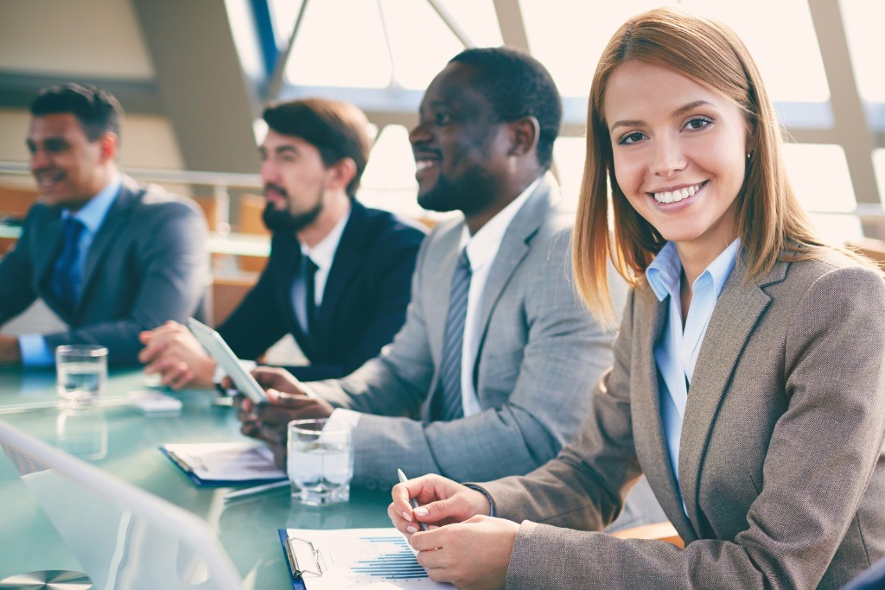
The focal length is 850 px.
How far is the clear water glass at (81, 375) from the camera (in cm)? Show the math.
Endpoints: (81, 345), (81, 406)
Actual size ~ 14.1 cm
Size in pixels = 406 - 345 = 61 px
Depth = focal length * actual size / size in pixels = 850 * 14.1 / 61 = 196.5 cm
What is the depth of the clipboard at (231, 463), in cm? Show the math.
Endpoints: (160, 448), (286, 478)
Actual size ~ 22.8 cm
Size in pixels = sqrt((286 - 160)**2 + (478 - 448)**2) = 130 px
Depth = focal length * actual size / size in pixels = 850 * 22.8 / 130 = 149.1 cm
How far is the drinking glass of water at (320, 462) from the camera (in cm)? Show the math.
Endpoints: (319, 419), (319, 506)
Actual size ~ 14.4 cm
Size in pixels = 506 - 419 = 87 px
Depth = focal length * actual size / size in pixels = 850 * 14.4 / 87 = 140.7 cm
